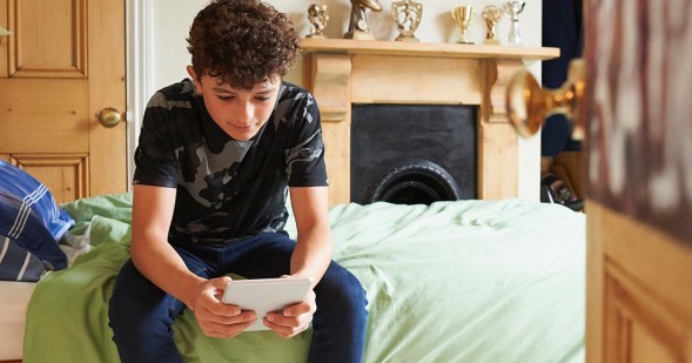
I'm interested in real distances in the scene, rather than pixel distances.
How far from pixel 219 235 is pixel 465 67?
2.15 m

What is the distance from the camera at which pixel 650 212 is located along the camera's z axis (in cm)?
26

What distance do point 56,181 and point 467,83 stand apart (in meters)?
1.71

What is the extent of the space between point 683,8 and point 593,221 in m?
0.13

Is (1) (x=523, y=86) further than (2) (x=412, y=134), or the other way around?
(2) (x=412, y=134)

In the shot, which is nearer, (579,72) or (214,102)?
(579,72)

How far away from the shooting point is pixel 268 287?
1.06 meters

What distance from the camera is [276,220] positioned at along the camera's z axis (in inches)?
58.9

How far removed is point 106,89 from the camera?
294 centimetres

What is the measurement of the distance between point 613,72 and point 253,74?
98cm

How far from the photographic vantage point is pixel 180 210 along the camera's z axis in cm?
142

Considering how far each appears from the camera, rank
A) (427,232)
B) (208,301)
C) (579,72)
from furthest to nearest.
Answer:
(427,232) > (208,301) > (579,72)

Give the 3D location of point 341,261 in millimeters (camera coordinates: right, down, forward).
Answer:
(-9, 159, 1566)

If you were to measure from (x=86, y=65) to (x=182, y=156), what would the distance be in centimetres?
175

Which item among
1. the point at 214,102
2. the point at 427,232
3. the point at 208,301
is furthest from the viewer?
the point at 427,232

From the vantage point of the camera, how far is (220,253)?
4.56ft

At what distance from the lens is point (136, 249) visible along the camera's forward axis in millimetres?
1254

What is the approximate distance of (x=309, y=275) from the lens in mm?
1212

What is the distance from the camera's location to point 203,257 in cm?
140

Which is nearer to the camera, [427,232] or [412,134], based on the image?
[427,232]

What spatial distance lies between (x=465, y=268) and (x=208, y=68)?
61cm

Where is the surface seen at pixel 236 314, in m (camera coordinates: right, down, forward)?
(-0.15, 0.18, 1.09)

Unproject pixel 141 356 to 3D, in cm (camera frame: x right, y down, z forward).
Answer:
(-30, 26, 116)
